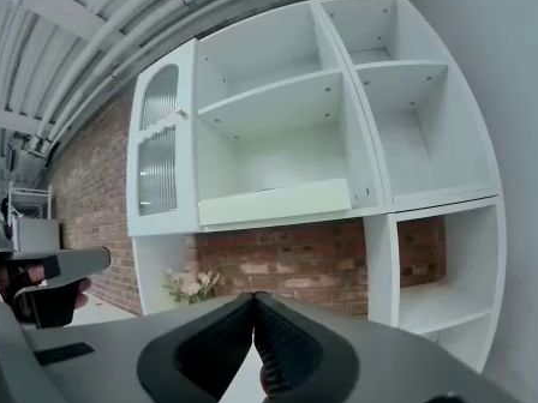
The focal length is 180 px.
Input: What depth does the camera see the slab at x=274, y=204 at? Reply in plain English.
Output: The slab at x=274, y=204 lies at roughly 34.5 centimeters from the camera.
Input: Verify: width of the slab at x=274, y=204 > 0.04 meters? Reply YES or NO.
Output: YES.
